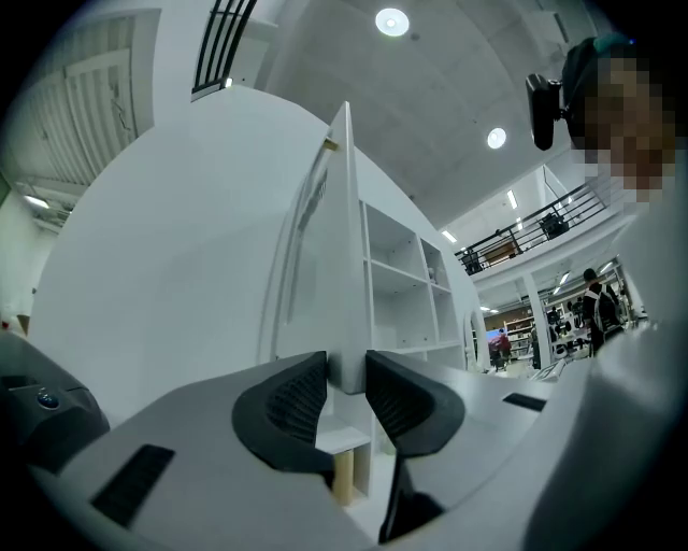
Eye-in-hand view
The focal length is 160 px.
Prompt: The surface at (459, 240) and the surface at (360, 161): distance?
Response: 5.86 m

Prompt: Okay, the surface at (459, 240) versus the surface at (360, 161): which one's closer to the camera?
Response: The surface at (360, 161)

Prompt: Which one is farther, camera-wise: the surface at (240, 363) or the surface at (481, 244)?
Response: The surface at (481, 244)

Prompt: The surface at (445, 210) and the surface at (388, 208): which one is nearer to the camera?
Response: The surface at (388, 208)

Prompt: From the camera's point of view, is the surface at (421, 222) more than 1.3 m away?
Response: Yes

